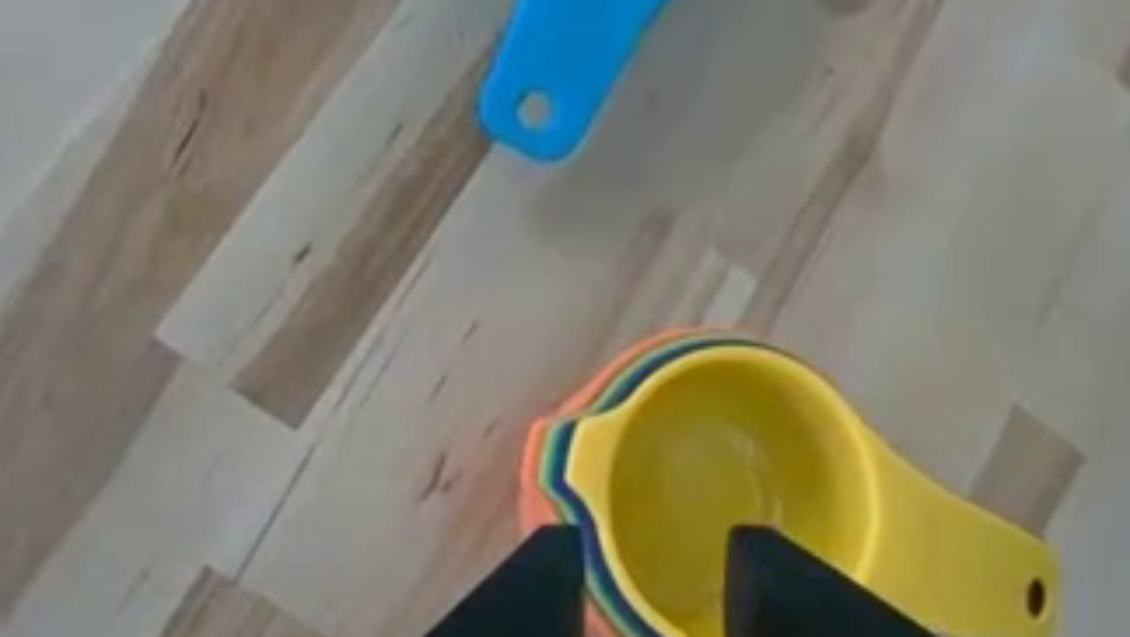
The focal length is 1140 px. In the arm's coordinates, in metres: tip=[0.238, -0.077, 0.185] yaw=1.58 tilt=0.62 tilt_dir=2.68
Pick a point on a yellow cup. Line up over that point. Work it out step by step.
Yellow cup: pixel (732, 446)
Where the gripper would land: (371, 600)
Gap right in the image ≈ 0.083 m
Gap up in the image ≈ 0.037 m
Image right, in the arm's axes = (cos(yaw), sin(yaw)) = (cos(1.58), sin(1.58)) = (-0.009, 1.000)
Image up, in the arm's axes = (-sin(yaw), cos(yaw)) = (-1.000, -0.009)
Move = gap right × image right + gap up × image up = 0.083 × (-0.009, 1.000) + 0.037 × (-1.000, -0.009) = (-0.038, 0.083) m
New position = tip + move = (0.238, -0.077) + (-0.038, 0.083) = (0.200, 0.006) m
Distance to move = √((-0.038)² + 0.083²) = 0.091 m
Lined up before moving (within 0.02 m)? 0.091 ≥ 0.02, so no
